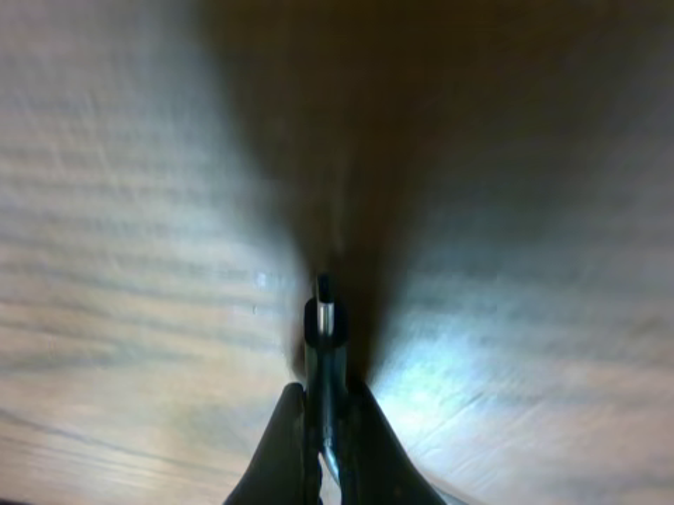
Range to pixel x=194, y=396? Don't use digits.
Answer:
eleven centimetres
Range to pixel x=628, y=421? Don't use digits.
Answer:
nine centimetres
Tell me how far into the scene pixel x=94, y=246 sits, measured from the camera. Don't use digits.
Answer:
seven centimetres
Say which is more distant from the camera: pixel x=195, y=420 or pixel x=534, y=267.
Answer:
pixel x=195, y=420
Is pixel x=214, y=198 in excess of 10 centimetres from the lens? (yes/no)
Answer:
no
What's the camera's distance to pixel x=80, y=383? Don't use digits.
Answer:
eleven centimetres
